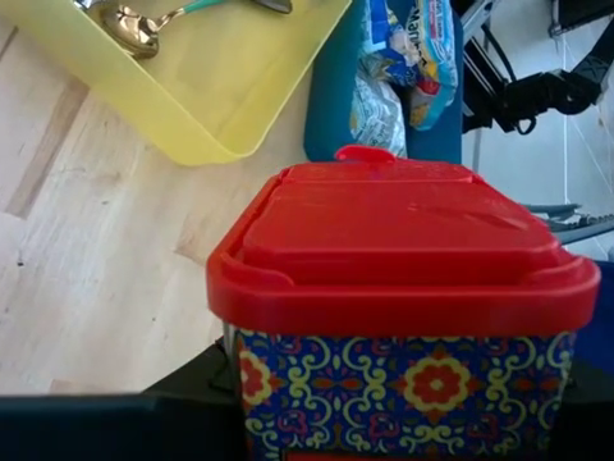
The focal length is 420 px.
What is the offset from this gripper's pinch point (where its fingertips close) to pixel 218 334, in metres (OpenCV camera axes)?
(-0.081, 0.057, 0.200)

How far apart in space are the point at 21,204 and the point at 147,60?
12.9 cm

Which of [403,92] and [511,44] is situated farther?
[511,44]

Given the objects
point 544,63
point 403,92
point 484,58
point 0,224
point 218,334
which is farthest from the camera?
point 544,63

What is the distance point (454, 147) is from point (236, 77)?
247mm

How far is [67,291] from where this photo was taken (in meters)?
0.248

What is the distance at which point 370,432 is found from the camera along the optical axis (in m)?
0.049

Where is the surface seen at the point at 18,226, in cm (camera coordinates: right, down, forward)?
(-16.0, -0.2, 23.7)

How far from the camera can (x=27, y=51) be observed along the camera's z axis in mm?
250

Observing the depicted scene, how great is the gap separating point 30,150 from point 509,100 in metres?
0.688

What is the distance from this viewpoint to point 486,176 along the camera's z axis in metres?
2.554

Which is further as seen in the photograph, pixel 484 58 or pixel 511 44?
pixel 511 44

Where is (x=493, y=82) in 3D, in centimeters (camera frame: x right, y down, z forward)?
(31.0, -24.6, 67.2)

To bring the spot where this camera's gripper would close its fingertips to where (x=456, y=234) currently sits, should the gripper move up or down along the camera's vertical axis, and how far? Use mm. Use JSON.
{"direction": "up", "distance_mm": 20}

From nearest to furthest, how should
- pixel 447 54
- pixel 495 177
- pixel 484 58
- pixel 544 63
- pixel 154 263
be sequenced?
pixel 154 263, pixel 447 54, pixel 484 58, pixel 495 177, pixel 544 63

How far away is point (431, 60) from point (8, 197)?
37.3cm

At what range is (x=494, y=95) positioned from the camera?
0.676 m

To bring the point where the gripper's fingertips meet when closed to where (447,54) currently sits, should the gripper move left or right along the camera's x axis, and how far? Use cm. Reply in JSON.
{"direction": "right", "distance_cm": 12.8}

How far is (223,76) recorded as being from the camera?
339mm

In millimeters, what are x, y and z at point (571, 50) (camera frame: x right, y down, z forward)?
(2528, -1721, 3808)

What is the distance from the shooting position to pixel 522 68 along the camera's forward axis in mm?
3125

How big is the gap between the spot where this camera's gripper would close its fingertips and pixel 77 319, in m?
0.209

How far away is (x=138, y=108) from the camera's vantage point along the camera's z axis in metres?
0.264

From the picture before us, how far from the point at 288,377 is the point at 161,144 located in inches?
10.75

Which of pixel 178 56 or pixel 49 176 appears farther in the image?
pixel 178 56

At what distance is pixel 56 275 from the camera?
246 millimetres

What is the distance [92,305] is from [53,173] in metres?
0.082
